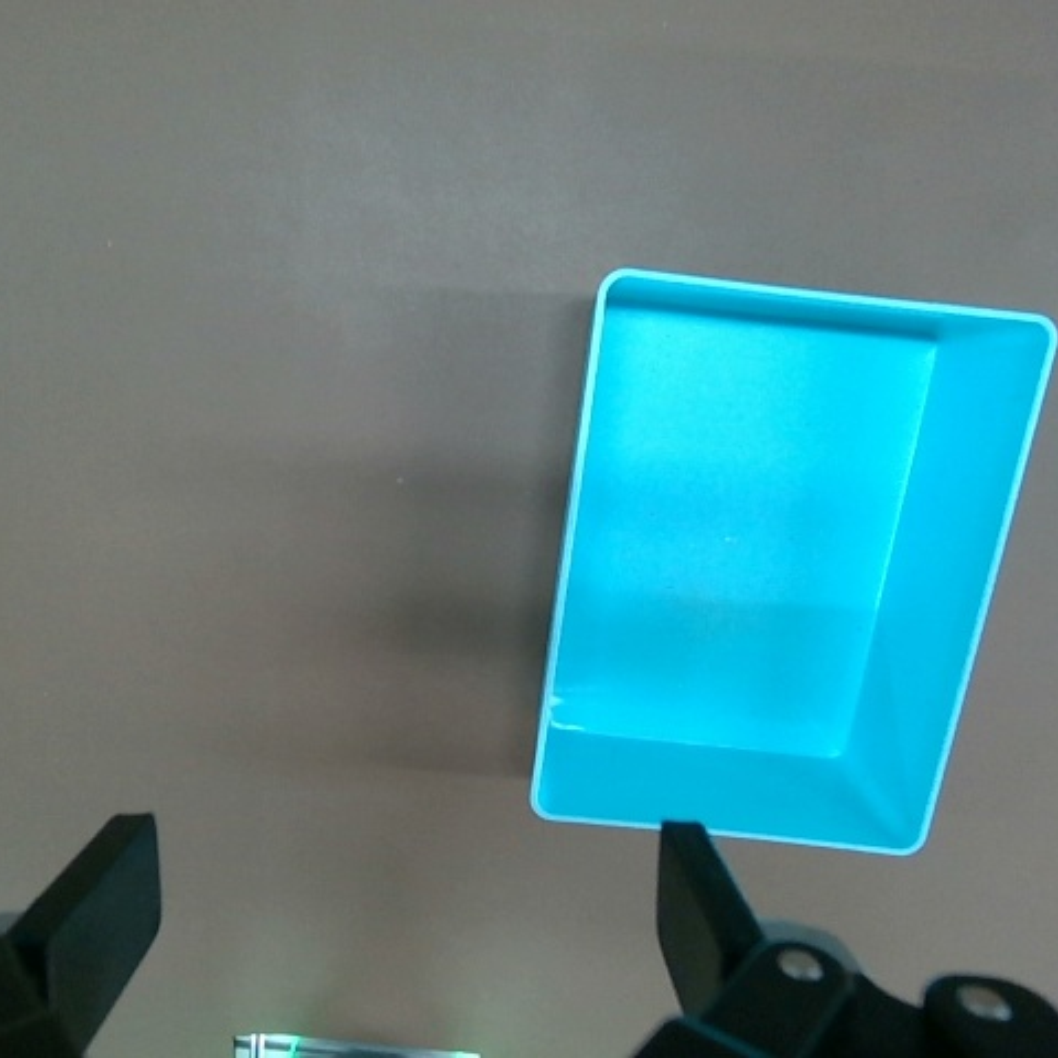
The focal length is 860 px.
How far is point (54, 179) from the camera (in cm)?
53.2
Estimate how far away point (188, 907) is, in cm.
65.0
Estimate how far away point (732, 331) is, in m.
0.54
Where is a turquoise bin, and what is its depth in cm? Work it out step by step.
Pixel: (803, 457)
Edges: (564, 536), (990, 593)
Span in the image = √((990 − 564)² + (593 − 536)²) = 430 px
Real span ≈ 25.1 cm
Depth = focal length × real span ÷ span in the image = 860 × 25.1 ÷ 430 = 50.2 cm
